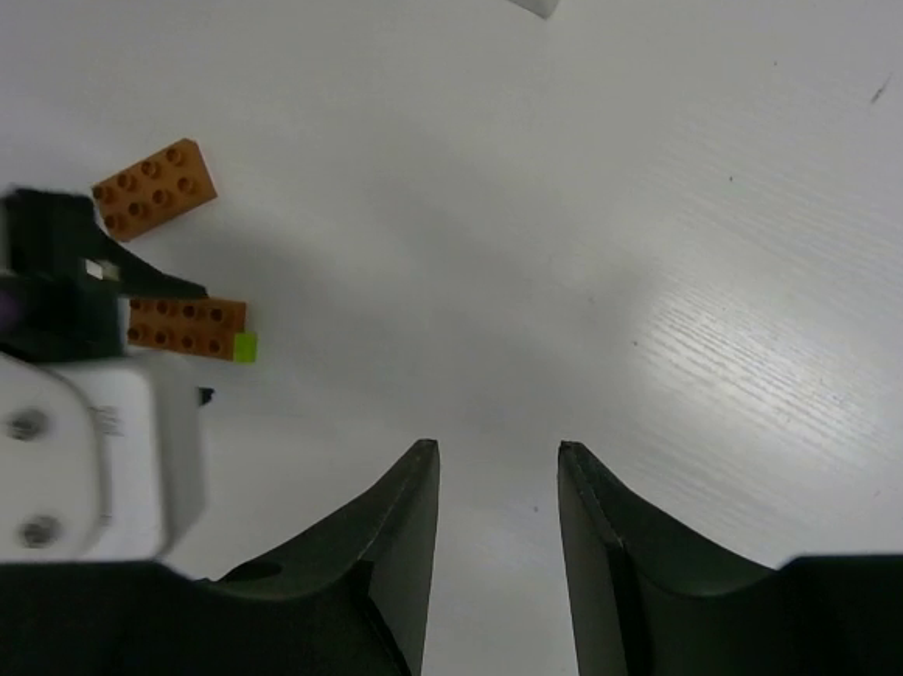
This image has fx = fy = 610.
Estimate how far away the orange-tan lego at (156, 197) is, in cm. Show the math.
Physical size ≈ 3.3 cm
Opposite edges: (139, 162), (168, 219)
Apparent size = √((168 − 139)² + (219 − 162)²) = 64 px
Distance from the camera = focal length × physical size / apparent size = 610 × 3.3 / 64 = 31.5 cm
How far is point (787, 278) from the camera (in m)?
0.278
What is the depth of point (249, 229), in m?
0.321
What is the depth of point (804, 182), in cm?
27.3
